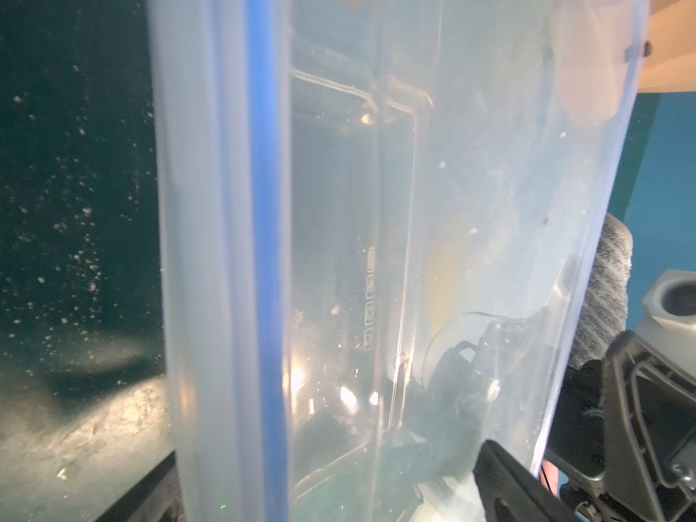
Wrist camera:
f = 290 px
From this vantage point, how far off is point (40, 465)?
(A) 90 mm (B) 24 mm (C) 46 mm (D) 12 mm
(A)
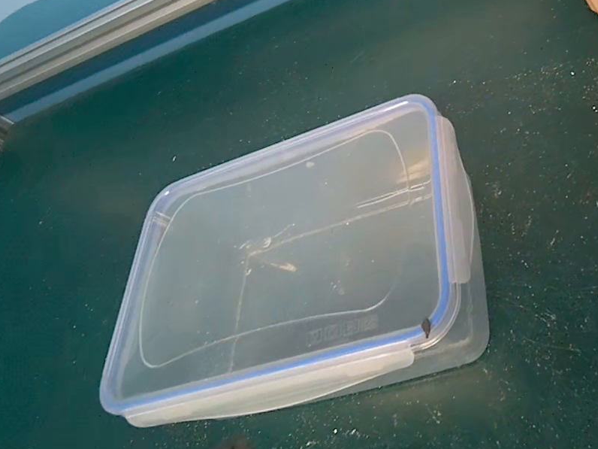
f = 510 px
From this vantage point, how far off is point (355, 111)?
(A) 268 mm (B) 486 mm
(B)
